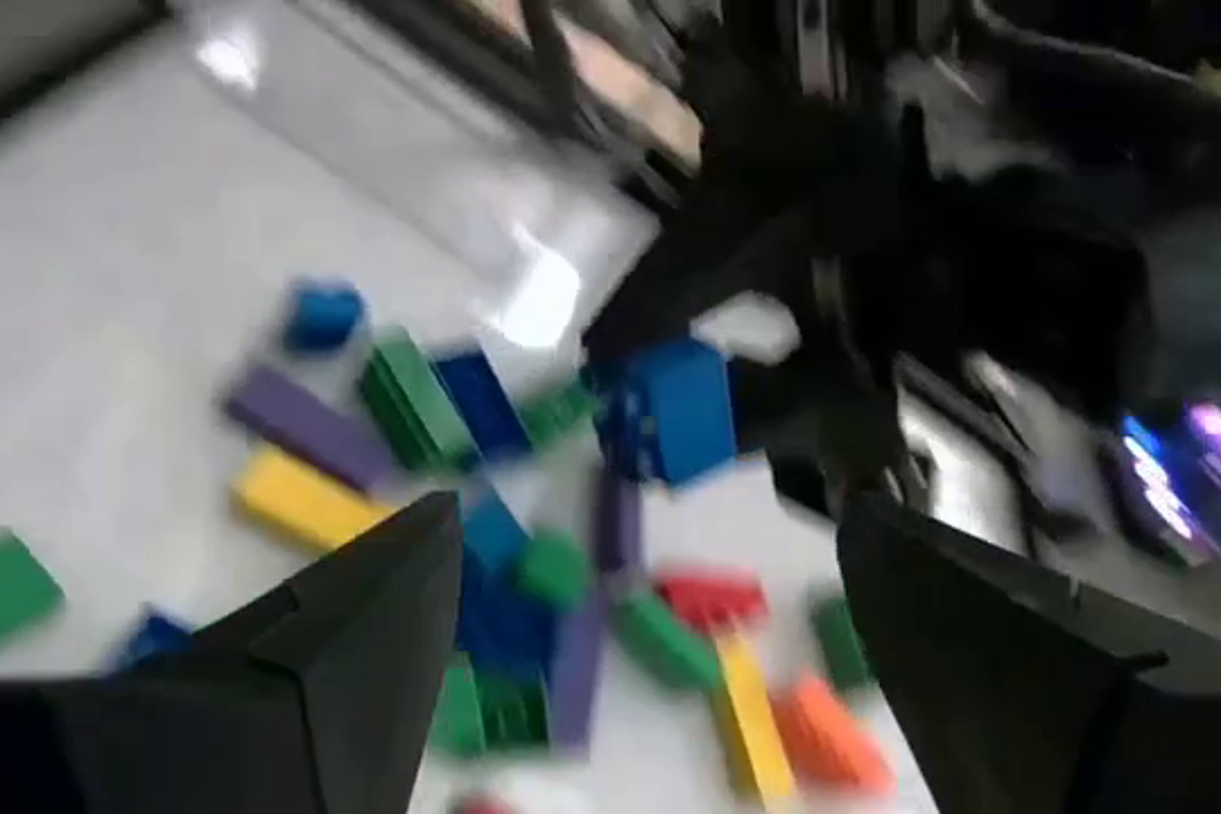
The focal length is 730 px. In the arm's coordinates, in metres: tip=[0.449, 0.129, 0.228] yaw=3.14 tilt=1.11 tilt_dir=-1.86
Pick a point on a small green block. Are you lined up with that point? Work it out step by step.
Small green block: pixel (659, 641)
Where the gripper would land if lowered straight down: (299, 799)
Error right in the picture ~ 0.146 m
Error up in the picture ~ 0.078 m
Picture right, in the arm's axes = (cos(yaw), sin(yaw)) = (cos(3.14), sin(3.14)) = (-1.000, 0.002)
Picture up, in the arm's axes = (-sin(yaw), cos(yaw)) = (-0.002, -1.000)
Move = error right * picture right + error up * picture up = 0.146 * (-1.000, 0.002) + 0.078 * (-0.002, -1.000) = (-0.146, -0.078) m
Target = tip + move = (0.449, 0.129) + (-0.146, -0.078) = (0.303, 0.051) m
Length of the move = sqrt((-0.146)**2 + (-0.078)**2) = 0.166 m
Lined up (within 0.02 m)? 0.166 >= 0.02, so no
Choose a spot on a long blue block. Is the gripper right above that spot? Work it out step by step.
Long blue block: pixel (469, 376)
Where the gripper would land if lowered straight down: (299, 799)
Error right in the picture ~ 0.033 m
Error up in the picture ~ 0.190 m
Picture right, in the arm's axes = (cos(yaw), sin(yaw)) = (cos(3.14), sin(3.14)) = (-1.000, 0.002)
Picture up, in the arm's axes = (-sin(yaw), cos(yaw)) = (-0.002, -1.000)
Move = error right * picture right + error up * picture up = 0.033 * (-1.000, 0.002) + 0.190 * (-0.002, -1.000) = (-0.033, -0.190) m
Target = tip + move = (0.449, 0.129) + (-0.033, -0.190) = (0.416, -0.061) m
Length of the move = sqrt((-0.033)**2 + (-0.190)**2) = 0.193 m
Lined up (within 0.02 m)? 0.193 >= 0.02, so no
